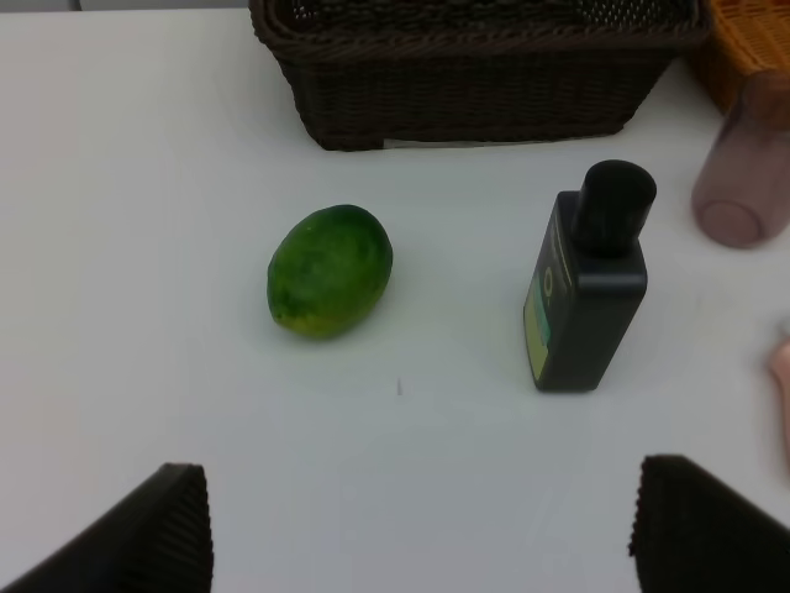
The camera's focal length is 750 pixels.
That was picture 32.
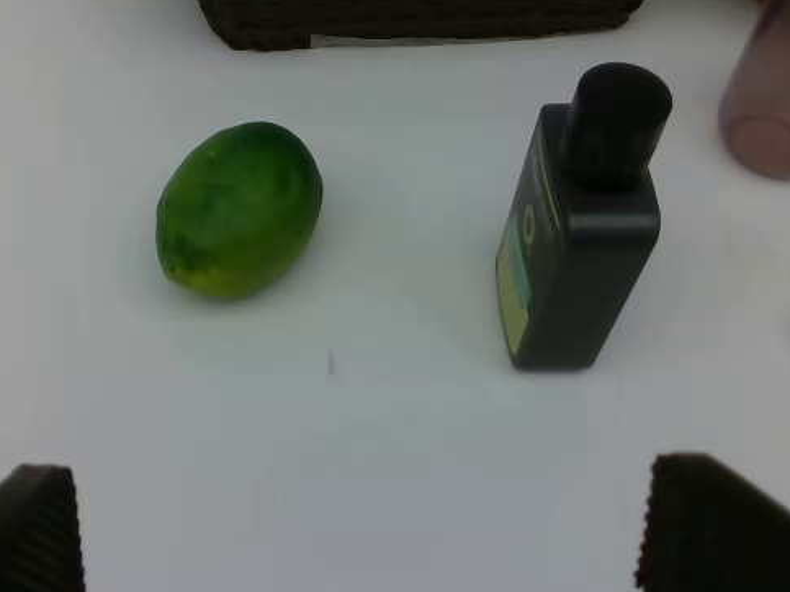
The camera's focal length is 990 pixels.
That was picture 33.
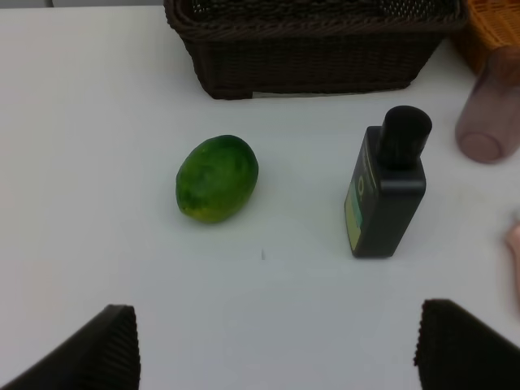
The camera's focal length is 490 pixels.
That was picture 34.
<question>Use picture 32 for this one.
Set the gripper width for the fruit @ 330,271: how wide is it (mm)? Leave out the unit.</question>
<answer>63</answer>
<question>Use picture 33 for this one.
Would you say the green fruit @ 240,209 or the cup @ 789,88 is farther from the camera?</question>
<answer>cup</answer>
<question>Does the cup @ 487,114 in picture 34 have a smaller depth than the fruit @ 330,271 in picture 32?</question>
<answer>no</answer>
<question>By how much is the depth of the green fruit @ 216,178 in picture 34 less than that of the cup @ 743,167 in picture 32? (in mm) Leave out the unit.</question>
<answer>63</answer>
